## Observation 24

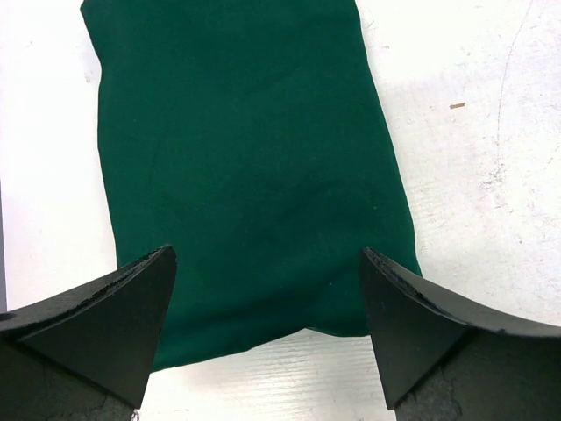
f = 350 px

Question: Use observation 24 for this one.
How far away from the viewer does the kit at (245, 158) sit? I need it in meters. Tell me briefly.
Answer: Close to 0.229 metres.

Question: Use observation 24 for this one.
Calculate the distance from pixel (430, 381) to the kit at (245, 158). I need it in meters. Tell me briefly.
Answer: Somewhere around 0.177 metres.

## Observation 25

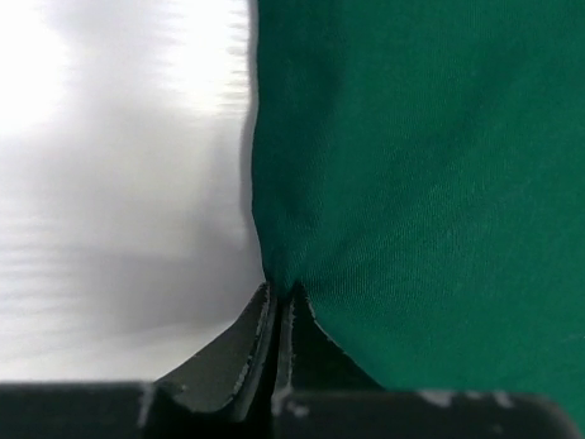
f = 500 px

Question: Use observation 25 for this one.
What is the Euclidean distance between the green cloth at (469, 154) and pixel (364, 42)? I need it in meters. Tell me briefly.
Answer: Approximately 0.052 metres.

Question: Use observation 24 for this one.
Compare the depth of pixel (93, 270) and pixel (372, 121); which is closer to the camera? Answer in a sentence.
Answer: That's pixel (372, 121).

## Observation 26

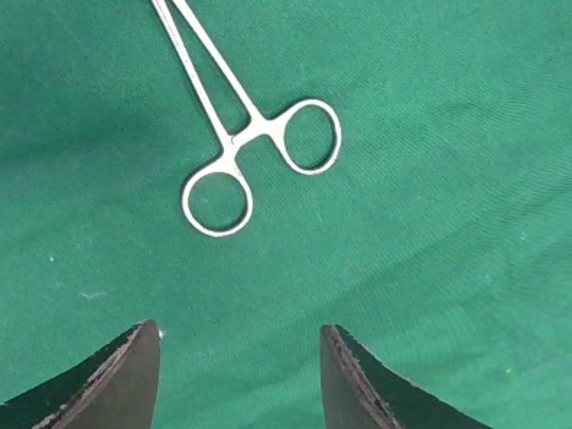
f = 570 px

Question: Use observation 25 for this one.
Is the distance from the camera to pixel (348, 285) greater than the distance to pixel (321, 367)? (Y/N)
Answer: Y

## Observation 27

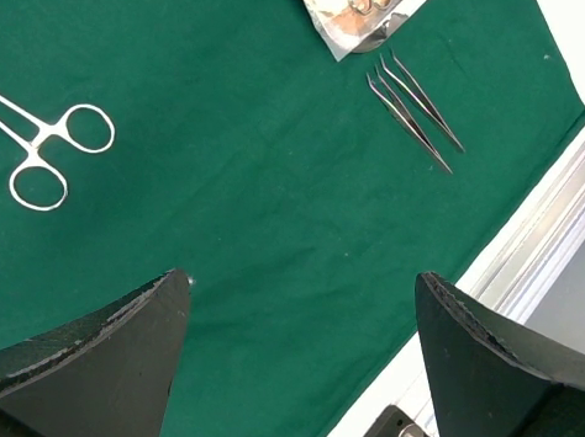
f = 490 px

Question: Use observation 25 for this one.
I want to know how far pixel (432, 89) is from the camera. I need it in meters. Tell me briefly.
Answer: Around 0.150 metres.

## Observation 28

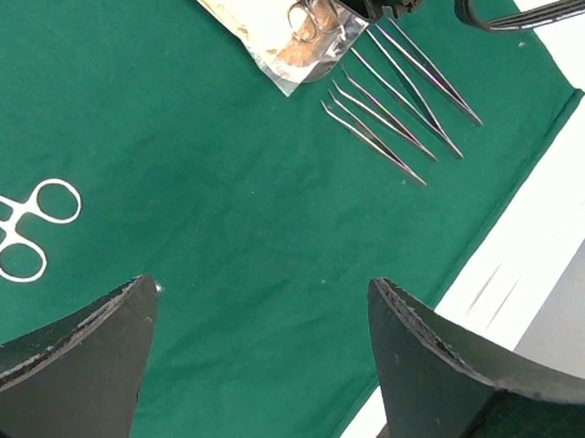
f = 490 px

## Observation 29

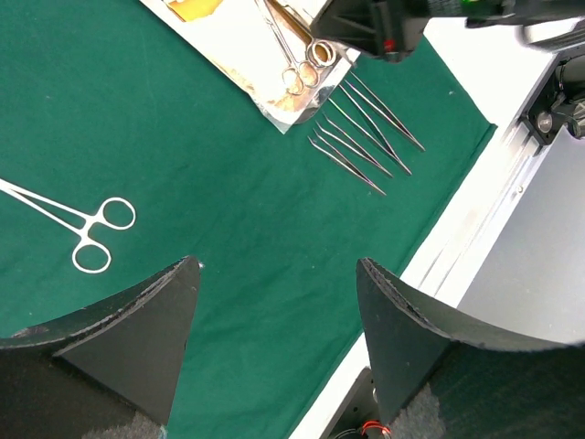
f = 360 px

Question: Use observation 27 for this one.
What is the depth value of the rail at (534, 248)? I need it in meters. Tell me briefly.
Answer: Somewhere near 0.486 metres.

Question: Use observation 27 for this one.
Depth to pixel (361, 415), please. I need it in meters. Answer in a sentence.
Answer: The camera is 0.411 metres from pixel (361, 415).

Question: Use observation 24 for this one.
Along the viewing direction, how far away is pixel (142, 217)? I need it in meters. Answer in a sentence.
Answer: It's about 0.239 metres away.

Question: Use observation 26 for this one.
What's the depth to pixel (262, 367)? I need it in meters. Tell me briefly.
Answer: Looks like 0.264 metres.

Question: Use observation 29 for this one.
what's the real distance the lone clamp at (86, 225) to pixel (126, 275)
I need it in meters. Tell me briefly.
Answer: ~0.057 metres

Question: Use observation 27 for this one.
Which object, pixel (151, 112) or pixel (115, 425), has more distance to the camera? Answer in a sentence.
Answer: The farther one is pixel (151, 112).

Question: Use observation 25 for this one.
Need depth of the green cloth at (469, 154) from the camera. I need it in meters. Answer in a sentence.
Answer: I'd estimate 0.161 metres.

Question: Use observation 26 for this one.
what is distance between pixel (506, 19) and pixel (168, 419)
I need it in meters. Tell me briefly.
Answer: Close to 0.229 metres.

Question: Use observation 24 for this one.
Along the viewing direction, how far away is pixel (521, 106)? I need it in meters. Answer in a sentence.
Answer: That's 0.234 metres.

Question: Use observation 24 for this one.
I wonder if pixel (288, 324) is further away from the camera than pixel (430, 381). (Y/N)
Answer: Y

